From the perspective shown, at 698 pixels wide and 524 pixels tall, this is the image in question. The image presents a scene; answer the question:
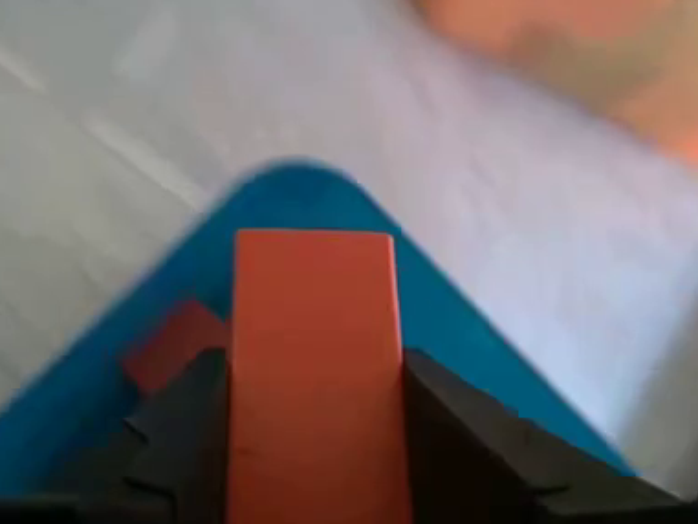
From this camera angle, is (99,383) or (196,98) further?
(196,98)

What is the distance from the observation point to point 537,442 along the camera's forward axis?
7.3 centimetres

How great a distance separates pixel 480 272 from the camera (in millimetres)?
218

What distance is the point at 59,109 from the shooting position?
184 millimetres

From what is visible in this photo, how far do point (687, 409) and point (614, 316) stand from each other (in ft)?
0.14

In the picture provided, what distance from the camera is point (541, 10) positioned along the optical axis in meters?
0.19

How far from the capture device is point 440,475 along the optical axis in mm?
84

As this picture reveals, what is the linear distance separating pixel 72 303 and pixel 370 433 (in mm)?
125

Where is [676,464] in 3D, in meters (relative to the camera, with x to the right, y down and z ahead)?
(0.114, 0.072, 0.228)

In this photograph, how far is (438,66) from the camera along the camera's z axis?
0.23 m

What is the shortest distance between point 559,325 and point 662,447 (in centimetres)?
5.6

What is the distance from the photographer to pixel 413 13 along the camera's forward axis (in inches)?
8.92

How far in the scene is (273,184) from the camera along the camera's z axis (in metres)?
0.13

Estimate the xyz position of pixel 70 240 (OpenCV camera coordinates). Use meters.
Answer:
(-0.089, -0.007, 0.179)

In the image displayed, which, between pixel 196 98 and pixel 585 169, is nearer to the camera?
pixel 196 98

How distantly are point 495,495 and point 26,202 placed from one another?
0.543 ft

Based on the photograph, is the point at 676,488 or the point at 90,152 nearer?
the point at 90,152

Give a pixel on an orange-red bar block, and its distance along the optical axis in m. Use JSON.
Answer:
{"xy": [314, 407], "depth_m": 0.090}
